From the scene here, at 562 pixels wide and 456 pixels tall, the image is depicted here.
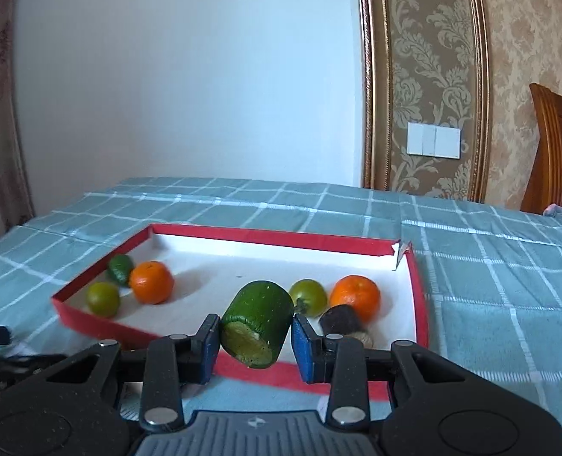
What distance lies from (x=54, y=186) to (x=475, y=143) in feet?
4.785

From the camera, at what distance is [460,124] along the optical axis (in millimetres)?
801

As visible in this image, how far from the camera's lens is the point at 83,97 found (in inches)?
34.41

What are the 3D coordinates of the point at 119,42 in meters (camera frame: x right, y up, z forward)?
(-0.505, 0.615, 0.810)

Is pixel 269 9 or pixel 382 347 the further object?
pixel 269 9

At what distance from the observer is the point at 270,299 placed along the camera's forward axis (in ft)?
0.445

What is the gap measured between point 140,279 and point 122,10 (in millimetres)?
983

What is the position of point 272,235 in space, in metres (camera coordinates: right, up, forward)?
(-0.009, -0.009, 0.371)

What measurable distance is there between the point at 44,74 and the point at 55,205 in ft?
1.707

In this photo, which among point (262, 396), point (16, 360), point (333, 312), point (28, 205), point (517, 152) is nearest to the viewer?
point (16, 360)

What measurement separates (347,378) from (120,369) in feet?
0.204

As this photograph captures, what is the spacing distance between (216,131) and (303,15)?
44.5cm

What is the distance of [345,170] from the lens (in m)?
0.952

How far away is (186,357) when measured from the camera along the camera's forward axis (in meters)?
0.088

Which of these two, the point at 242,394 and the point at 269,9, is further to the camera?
the point at 269,9

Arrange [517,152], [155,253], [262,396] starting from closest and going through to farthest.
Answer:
[262,396], [155,253], [517,152]

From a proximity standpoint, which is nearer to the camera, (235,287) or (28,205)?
(235,287)

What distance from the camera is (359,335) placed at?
0.207m

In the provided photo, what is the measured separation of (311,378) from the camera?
92 mm

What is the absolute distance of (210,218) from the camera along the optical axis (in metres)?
0.513

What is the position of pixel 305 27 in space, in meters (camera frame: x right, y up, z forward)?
(0.081, 0.583, 0.796)

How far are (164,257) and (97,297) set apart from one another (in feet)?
0.437

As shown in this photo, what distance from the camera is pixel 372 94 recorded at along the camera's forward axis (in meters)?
0.778
